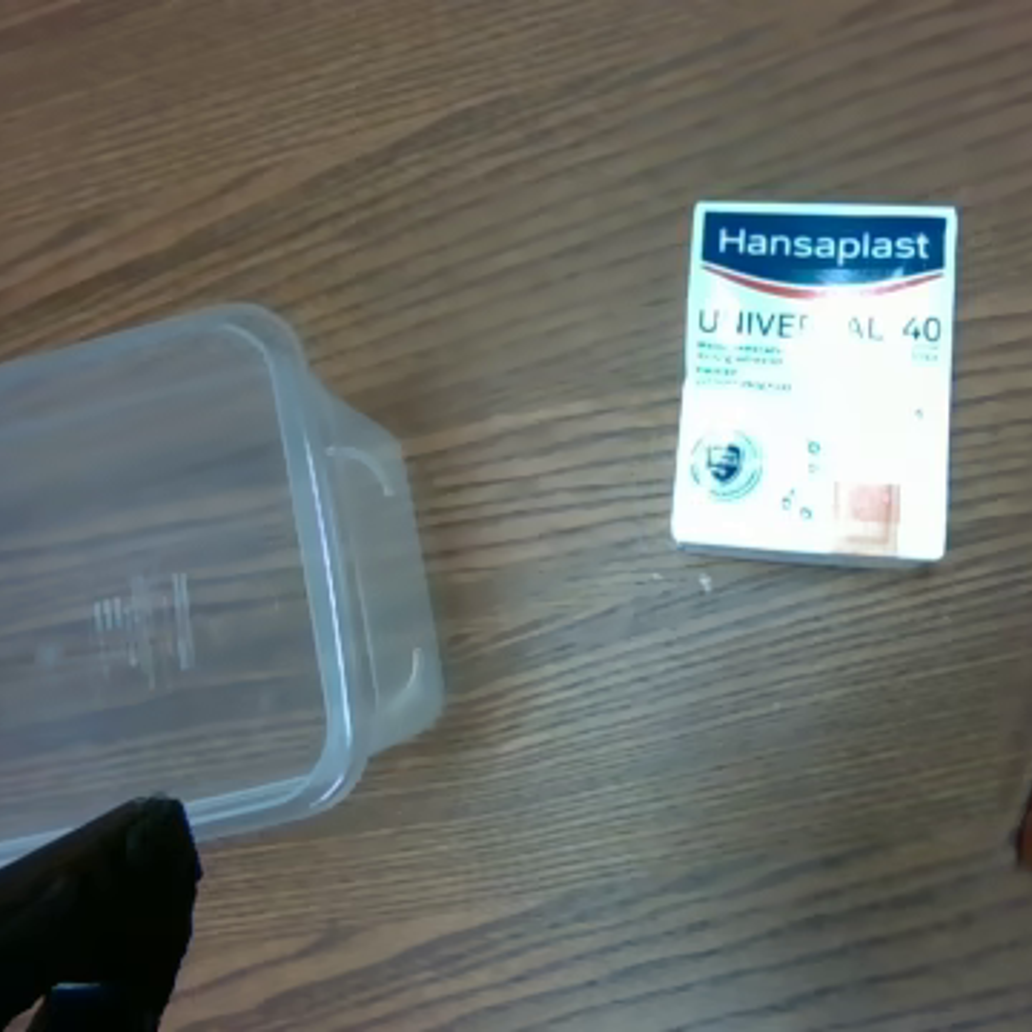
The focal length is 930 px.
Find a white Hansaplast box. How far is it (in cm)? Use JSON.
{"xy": [818, 374], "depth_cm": 27.9}
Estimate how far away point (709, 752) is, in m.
0.305
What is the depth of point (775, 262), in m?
0.285
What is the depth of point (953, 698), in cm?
29.5
